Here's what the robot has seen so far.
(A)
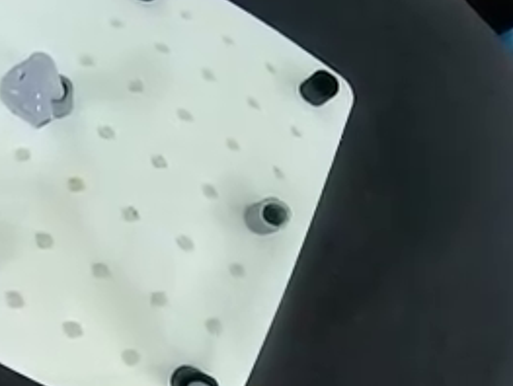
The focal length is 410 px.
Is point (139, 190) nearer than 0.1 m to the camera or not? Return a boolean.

false

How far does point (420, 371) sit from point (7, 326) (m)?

0.176

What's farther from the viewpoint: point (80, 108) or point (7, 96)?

point (80, 108)

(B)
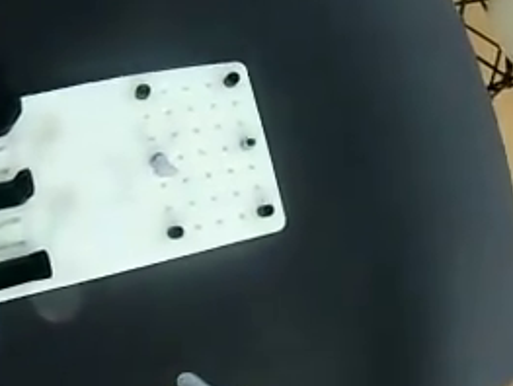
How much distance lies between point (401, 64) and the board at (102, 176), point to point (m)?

0.356

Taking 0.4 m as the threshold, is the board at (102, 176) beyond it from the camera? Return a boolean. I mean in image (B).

false

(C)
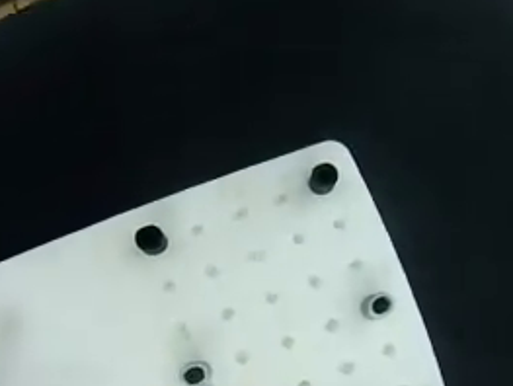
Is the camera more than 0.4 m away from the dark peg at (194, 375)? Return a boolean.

false

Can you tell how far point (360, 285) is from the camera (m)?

0.172

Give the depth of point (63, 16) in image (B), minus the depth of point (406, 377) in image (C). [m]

0.160

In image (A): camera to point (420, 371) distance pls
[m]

0.174

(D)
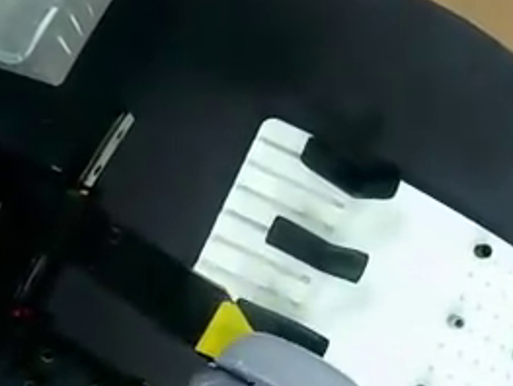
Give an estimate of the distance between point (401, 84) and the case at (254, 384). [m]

0.288

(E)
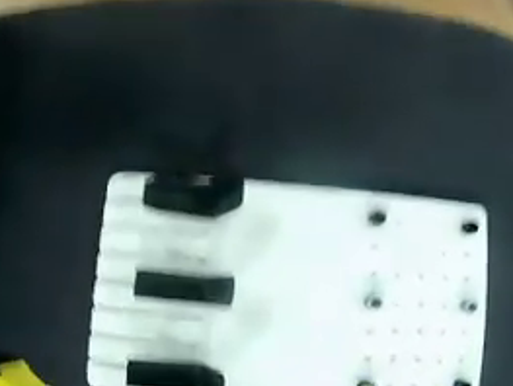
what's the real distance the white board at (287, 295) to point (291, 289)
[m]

0.005

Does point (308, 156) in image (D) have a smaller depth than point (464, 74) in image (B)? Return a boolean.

true

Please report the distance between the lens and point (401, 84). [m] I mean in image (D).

0.324

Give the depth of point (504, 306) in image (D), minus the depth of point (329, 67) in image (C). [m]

0.072

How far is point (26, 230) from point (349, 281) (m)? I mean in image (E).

0.250

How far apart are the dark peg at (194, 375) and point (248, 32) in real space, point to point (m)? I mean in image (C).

0.183

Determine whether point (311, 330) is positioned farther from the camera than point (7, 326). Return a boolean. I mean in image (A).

true

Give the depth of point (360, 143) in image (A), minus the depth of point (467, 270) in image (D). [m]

-0.112

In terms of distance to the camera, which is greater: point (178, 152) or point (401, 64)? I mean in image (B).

point (401, 64)

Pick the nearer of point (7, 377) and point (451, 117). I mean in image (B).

point (7, 377)

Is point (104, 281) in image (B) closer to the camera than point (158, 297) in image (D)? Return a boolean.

false

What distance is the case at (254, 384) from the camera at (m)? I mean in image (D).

0.108

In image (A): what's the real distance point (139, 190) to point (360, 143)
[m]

0.101

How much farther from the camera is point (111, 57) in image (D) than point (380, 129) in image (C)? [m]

0.114

